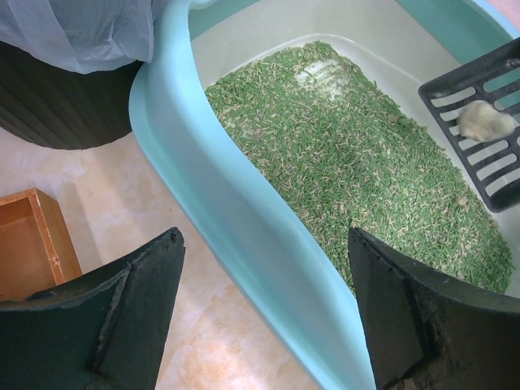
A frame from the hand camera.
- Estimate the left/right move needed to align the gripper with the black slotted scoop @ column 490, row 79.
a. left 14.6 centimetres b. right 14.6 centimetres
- b. right 14.6 centimetres
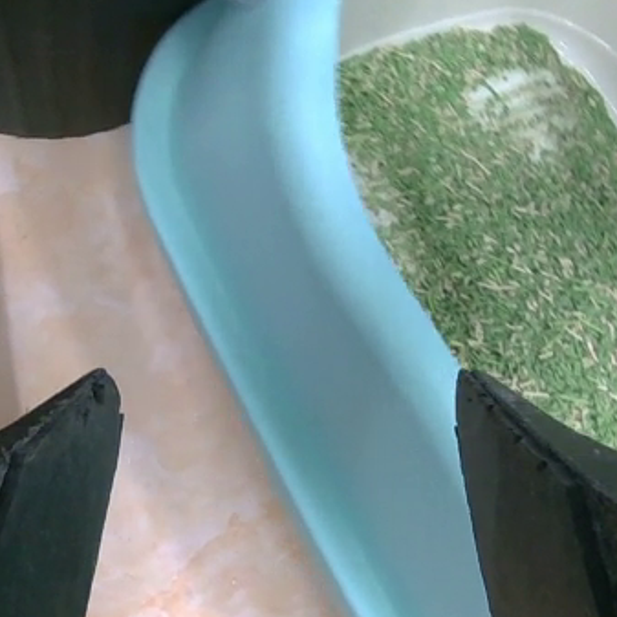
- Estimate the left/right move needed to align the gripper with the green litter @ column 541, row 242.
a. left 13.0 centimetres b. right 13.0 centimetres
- b. right 13.0 centimetres
